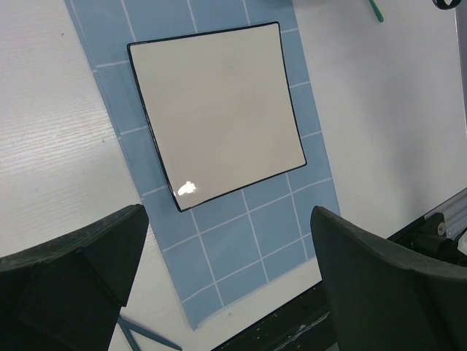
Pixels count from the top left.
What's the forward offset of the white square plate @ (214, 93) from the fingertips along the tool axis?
253 millimeters
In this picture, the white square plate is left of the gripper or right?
left
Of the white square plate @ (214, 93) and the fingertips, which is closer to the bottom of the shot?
the fingertips
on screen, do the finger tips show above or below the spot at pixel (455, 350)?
above
